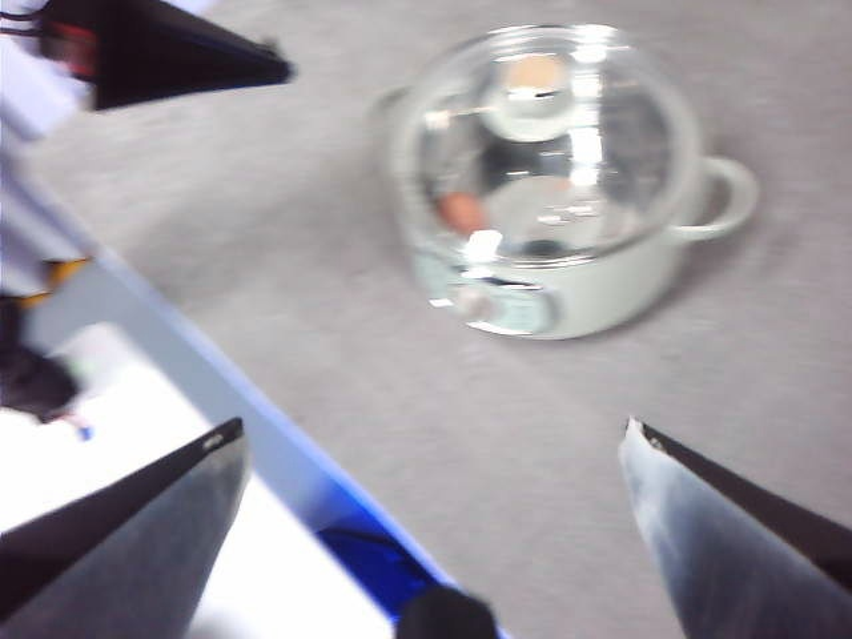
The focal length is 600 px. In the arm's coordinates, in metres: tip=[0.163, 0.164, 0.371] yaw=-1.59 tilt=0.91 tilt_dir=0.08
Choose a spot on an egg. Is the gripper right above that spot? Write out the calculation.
Egg: at (462, 211)
Where the gripper would land: (493, 603)
Gap right in the picture ≈ -0.011 m
Gap up in the picture ≈ 0.315 m
Picture right, in the arm's axes = (cos(yaw), sin(yaw)) = (cos(-1.59), sin(-1.59)) = (-0.019, -1.000)
Picture up, in the arm's axes = (-sin(yaw), cos(yaw)) = (1.000, -0.019)
Move = gap right × picture right + gap up × picture up = -0.011 × (-0.019, -1.000) + 0.315 × (1.000, -0.019) = (0.315, 0.005) m
Target = tip + move = (0.163, 0.164) + (0.315, 0.005) = (0.478, 0.169) m
Distance to move = √(0.315² + 0.005²) = 0.315 m
Lined up (within 0.02 m)? 0.315 ≥ 0.02, so no
